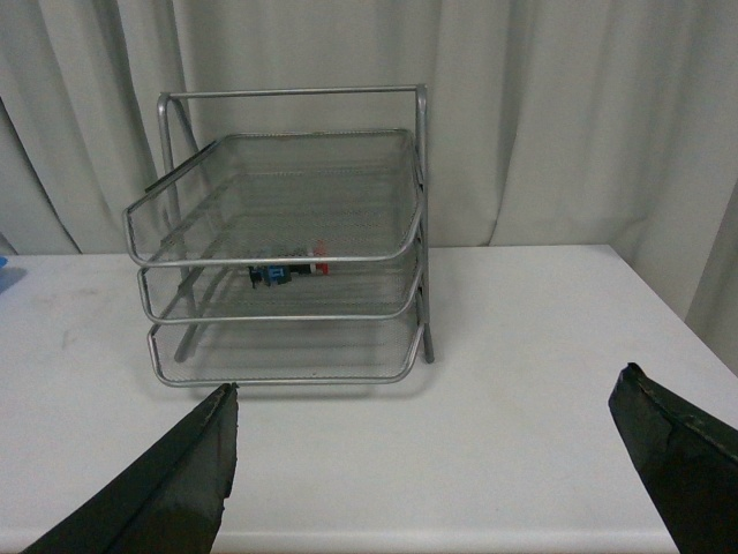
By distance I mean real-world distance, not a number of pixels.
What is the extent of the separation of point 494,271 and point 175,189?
0.429m

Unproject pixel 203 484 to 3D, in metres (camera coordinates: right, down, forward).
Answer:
(-0.030, 0.036, 0.082)

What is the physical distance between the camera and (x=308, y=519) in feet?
1.137

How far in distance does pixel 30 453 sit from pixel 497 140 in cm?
63.3

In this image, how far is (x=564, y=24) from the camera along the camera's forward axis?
21.55 inches

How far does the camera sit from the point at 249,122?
2.032 feet

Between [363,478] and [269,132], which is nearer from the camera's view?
[363,478]

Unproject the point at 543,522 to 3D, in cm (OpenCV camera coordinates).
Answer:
(12.9, 17.8, 33.8)

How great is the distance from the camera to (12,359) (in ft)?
1.733

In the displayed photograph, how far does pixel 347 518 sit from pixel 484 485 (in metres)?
0.112

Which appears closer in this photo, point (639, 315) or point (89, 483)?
point (89, 483)

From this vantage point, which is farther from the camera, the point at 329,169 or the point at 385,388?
the point at 329,169

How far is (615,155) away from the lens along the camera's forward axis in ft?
2.057

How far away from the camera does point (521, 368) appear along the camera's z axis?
48.4cm

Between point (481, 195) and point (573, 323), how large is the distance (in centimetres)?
23.0

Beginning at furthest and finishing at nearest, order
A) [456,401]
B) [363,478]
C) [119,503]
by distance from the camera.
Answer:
[456,401] → [363,478] → [119,503]

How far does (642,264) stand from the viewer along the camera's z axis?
2.238 ft

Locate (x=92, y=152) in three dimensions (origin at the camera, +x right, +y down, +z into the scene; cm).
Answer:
(-38.7, -18.2, 63.7)

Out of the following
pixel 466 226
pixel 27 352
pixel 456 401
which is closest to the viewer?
pixel 456 401

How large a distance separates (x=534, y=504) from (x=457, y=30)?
52.1 cm

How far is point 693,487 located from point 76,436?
1.611ft

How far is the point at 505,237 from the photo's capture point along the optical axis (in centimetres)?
70.8

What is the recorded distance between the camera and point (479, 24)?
552mm
